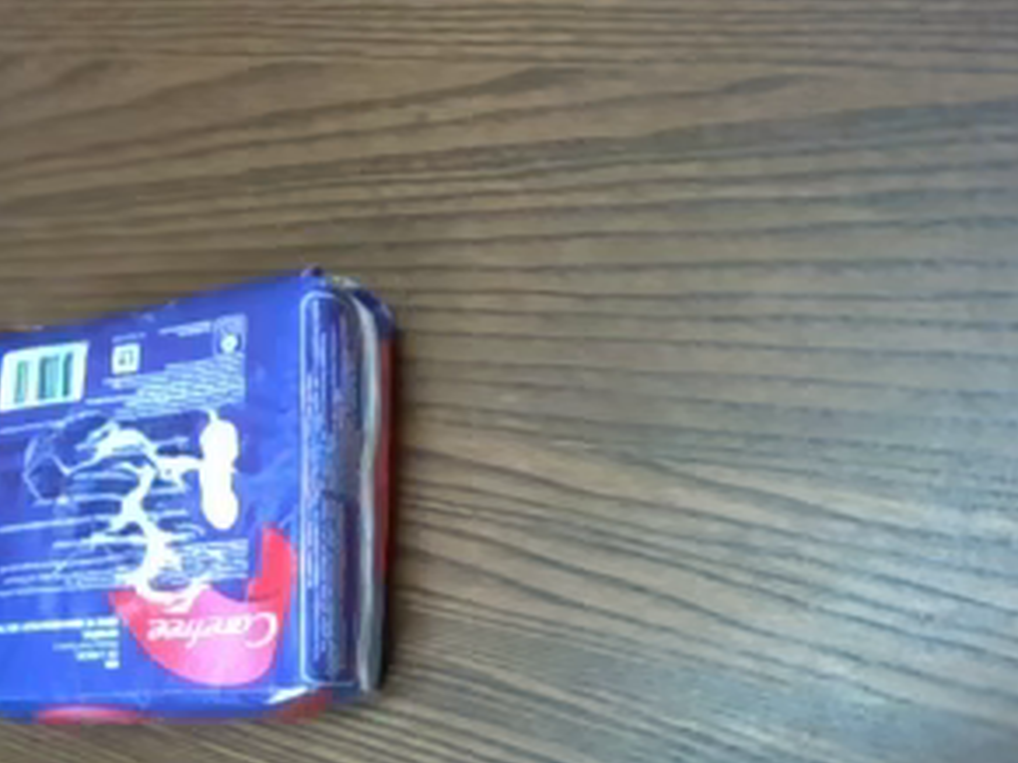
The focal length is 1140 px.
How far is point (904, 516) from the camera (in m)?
0.302
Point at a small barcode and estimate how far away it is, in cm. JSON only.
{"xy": [40, 376], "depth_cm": 34.4}
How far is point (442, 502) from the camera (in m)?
0.352
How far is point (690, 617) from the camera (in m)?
0.318
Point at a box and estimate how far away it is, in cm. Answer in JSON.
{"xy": [180, 421], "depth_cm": 31.9}
